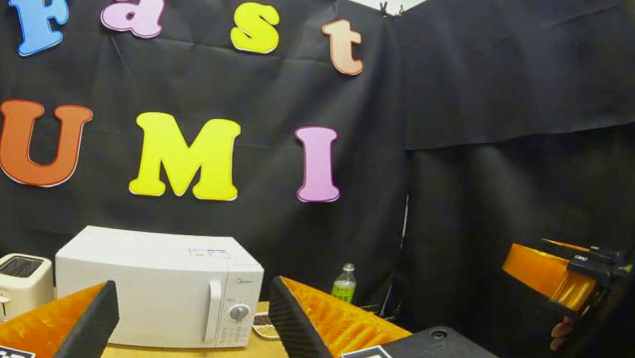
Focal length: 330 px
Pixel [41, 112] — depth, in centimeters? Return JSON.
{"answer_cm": 65.7}

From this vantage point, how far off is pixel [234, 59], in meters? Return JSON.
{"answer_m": 0.983}

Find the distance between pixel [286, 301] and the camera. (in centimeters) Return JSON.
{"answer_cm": 13.7}

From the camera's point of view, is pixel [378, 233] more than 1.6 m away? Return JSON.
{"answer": false}

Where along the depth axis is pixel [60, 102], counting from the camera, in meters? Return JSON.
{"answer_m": 0.695}

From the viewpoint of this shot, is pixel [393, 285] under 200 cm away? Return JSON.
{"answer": true}

